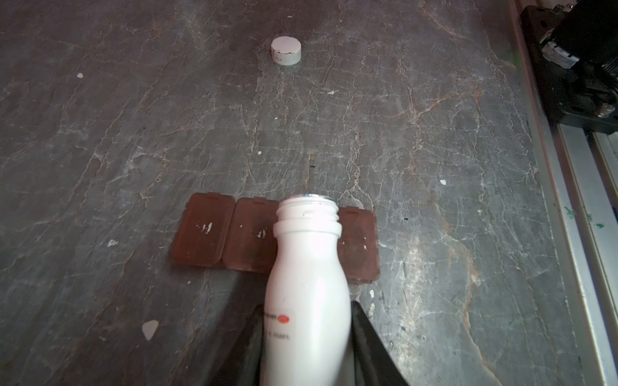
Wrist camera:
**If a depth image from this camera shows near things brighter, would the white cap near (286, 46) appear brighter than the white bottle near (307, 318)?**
no

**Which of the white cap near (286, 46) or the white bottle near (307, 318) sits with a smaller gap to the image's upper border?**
the white cap

